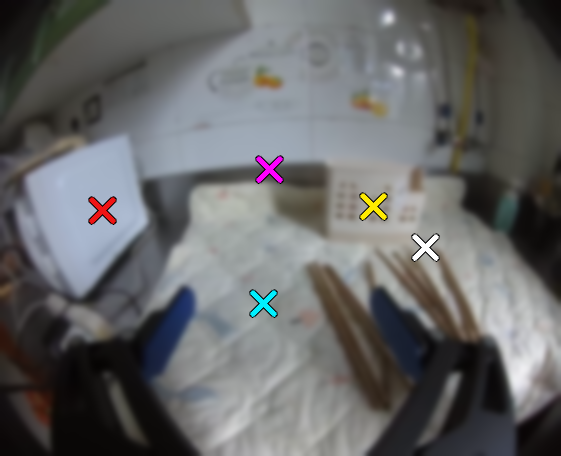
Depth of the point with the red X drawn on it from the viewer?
320 millimetres

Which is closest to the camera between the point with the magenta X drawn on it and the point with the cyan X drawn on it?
The point with the cyan X drawn on it

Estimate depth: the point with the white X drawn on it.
358 millimetres

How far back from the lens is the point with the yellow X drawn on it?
354 millimetres

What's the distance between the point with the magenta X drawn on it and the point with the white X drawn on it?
379 millimetres

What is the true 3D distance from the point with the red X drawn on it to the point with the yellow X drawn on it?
521 millimetres

